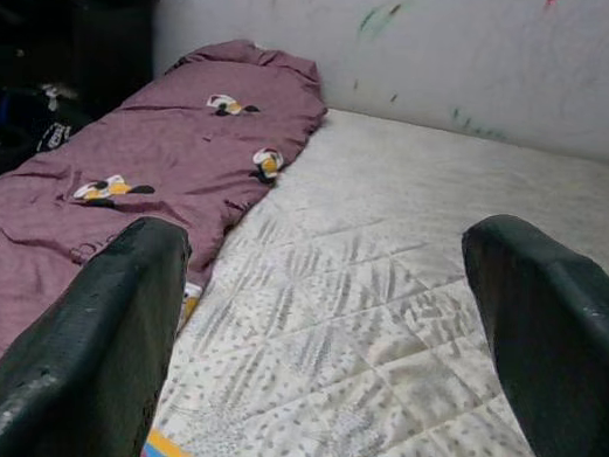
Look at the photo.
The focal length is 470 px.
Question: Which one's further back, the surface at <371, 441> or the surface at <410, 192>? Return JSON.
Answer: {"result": "surface at <410, 192>"}

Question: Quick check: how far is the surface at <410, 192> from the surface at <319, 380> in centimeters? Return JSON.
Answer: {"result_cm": 55.6}

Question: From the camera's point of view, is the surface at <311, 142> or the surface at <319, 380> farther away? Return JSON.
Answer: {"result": "surface at <311, 142>"}

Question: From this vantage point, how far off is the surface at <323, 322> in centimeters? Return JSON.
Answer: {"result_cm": 66.0}

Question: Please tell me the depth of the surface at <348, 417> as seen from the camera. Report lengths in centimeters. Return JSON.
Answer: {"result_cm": 53.8}

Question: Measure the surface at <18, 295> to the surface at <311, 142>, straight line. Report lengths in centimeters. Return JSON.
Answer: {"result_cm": 76.1}

